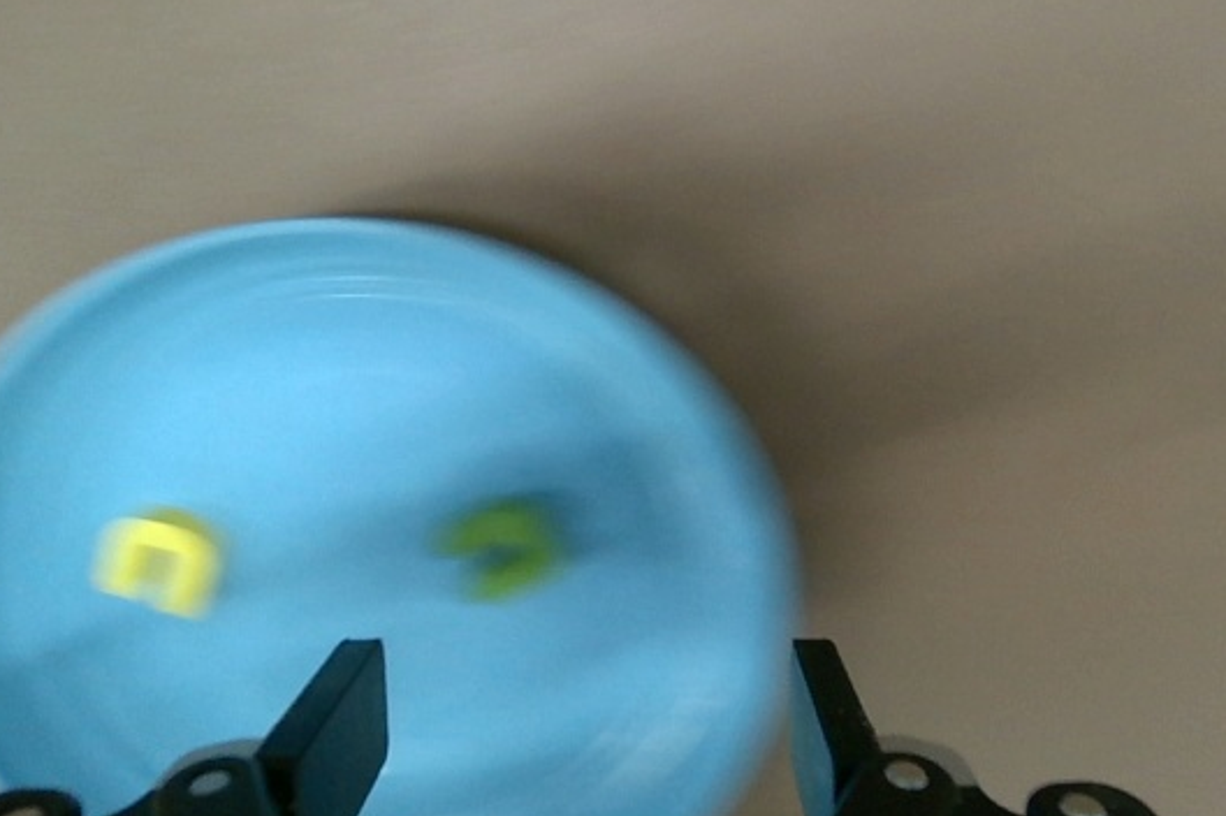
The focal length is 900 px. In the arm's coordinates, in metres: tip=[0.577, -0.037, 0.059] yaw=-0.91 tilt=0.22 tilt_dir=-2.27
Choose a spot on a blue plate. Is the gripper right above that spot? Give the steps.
Blue plate: at (341, 392)
Spot straight below the gripper: (590, 519)
Gap right in the picture ≈ -0.056 m
Gap up in the picture ≈ 0.034 m
Picture right, in the arm's axes = (cos(yaw), sin(yaw)) = (cos(-0.91), sin(-0.91)) = (0.614, -0.790)
Picture up, in the arm's axes = (-sin(yaw), cos(yaw)) = (0.790, 0.614)
Move = gap right * picture right + gap up * picture up = -0.056 * (0.614, -0.790) + 0.034 * (0.790, 0.614) = (-0.008, 0.065) m
New position = tip + move = (0.577, -0.037) + (-0.008, 0.065) = (0.569, 0.028) m
Distance to move = sqrt((-0.008)^2 + 0.065^2) = 0.065 m
Lined up (within 0.02 m)? 0.065 >= 0.02, so no
